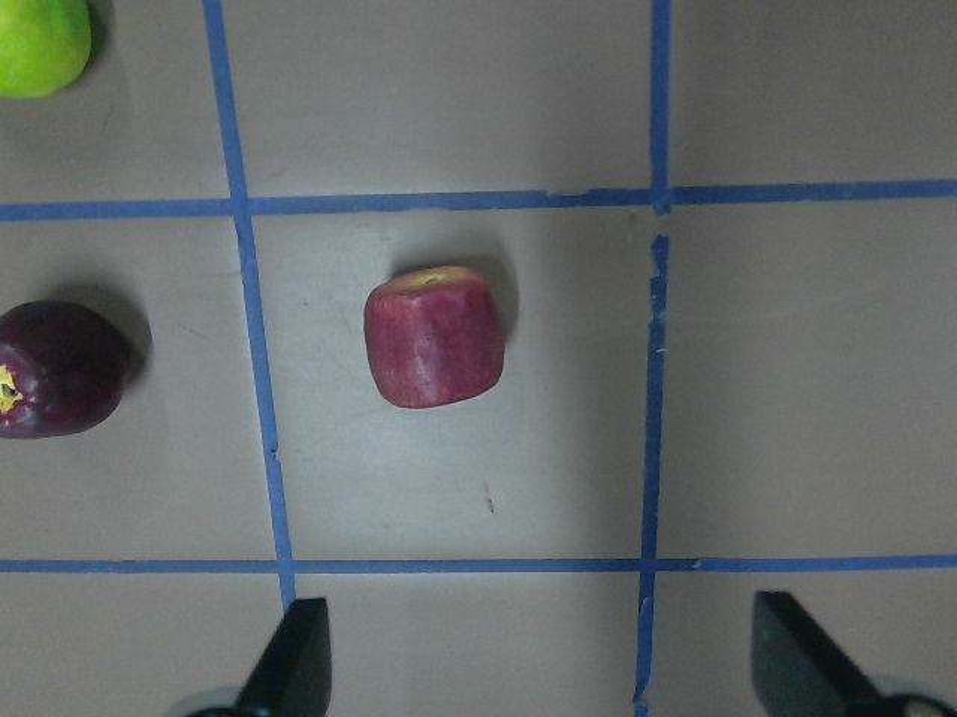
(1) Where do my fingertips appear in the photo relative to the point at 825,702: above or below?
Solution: above
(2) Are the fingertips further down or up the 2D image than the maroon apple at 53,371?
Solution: down
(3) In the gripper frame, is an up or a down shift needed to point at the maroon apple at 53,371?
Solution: up
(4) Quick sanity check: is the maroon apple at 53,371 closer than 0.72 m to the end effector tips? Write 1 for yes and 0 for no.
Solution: 1
